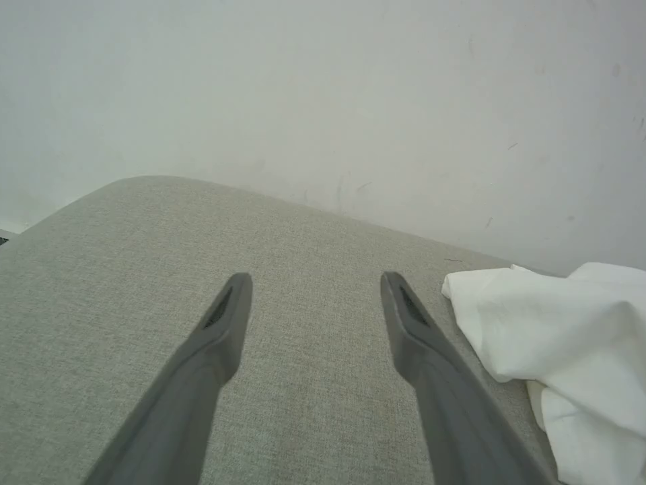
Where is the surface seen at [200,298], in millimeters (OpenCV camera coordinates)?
(-92, 43, 250)

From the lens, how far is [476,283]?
0.260 m

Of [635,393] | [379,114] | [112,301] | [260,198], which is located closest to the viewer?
[635,393]

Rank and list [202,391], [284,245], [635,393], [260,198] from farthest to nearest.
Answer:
[260,198], [284,245], [635,393], [202,391]

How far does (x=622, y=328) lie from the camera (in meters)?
0.165

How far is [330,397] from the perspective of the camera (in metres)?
0.200

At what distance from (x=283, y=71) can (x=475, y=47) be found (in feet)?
0.901

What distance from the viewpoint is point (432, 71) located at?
1.519 feet

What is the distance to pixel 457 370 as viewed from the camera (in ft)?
0.226

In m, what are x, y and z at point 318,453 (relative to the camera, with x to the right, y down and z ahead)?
(-0.002, 0.111, 0.174)

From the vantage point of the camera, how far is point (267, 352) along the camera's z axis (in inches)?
8.63

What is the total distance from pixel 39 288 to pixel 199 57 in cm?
40.5

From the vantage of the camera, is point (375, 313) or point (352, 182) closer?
point (375, 313)

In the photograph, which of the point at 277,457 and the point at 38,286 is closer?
the point at 277,457

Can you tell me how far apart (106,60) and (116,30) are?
52 mm

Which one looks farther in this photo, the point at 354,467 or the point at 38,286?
the point at 38,286

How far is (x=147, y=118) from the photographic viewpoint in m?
0.553

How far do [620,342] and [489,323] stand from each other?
0.260ft

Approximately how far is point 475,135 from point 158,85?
1.669ft

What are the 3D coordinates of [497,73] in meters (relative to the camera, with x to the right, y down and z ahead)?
(0.247, -0.239, 0.452)

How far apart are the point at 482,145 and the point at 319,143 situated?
0.259 m

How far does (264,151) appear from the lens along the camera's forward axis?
56.2 centimetres

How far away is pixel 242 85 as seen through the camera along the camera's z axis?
1.665ft
